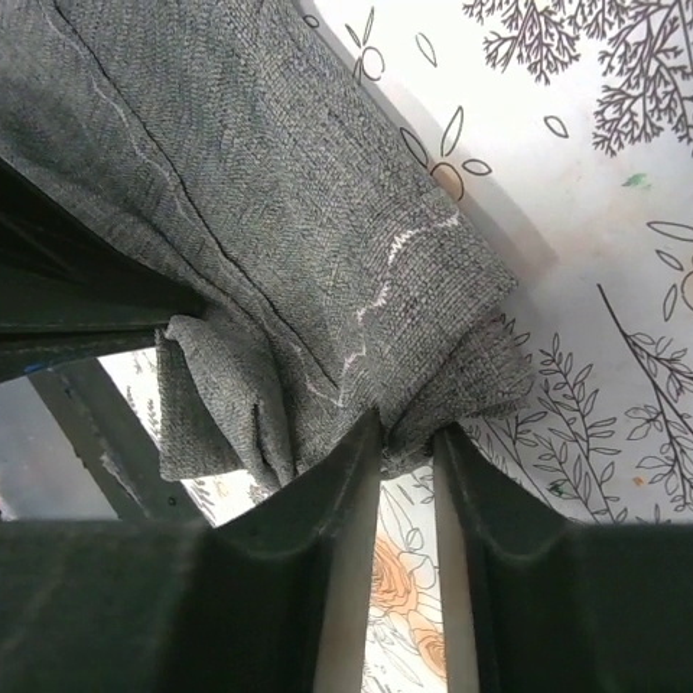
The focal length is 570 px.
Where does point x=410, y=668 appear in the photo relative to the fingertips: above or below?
In the photo, point x=410, y=668 is below the fingertips.
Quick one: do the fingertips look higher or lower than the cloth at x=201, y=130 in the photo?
In the photo, the fingertips appear lower than the cloth at x=201, y=130.
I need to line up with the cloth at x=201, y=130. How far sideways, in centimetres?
About 5.6 centimetres left.
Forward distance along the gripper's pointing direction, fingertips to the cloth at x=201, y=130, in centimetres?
About 6.2 centimetres, forward only.
